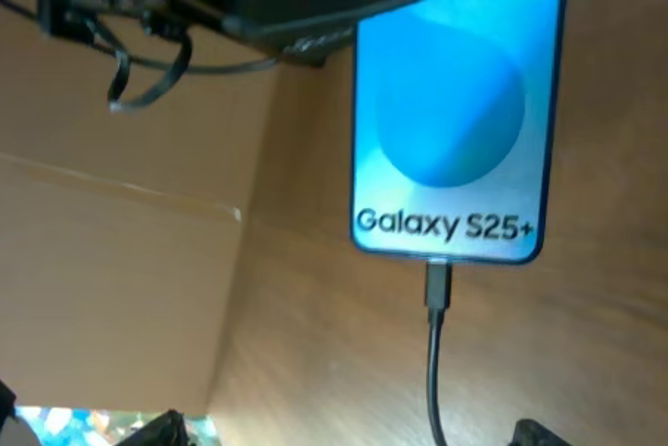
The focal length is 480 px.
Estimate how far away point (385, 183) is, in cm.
18.5
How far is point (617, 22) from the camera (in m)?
0.277
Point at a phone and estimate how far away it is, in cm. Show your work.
Pixel: (456, 65)
Edges: (354, 123), (551, 132)
Size in pixels = √((551 − 354)² + (132 − 123)²) = 197 px
Physical size ≈ 7.2 cm
Distance = focal length × physical size ÷ size in pixels = 480 × 7.2 ÷ 197 = 17.5 cm
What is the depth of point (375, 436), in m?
0.413
